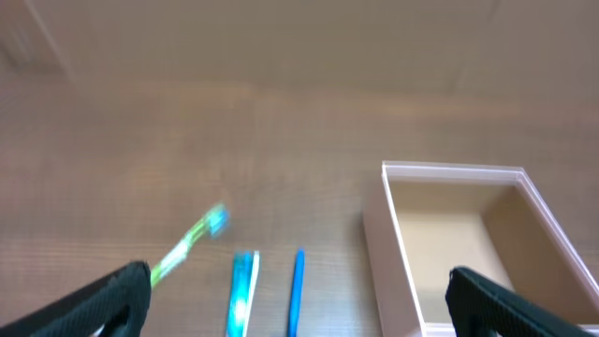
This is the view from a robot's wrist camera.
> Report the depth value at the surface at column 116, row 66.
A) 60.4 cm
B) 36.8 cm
A
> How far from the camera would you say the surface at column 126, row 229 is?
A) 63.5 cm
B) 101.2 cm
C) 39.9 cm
C
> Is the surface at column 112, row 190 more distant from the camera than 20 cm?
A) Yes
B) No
A
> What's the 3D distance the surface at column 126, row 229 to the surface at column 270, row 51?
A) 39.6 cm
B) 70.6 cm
A
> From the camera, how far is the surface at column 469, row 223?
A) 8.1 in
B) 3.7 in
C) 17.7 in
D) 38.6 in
C
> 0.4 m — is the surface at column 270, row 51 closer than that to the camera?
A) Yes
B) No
B
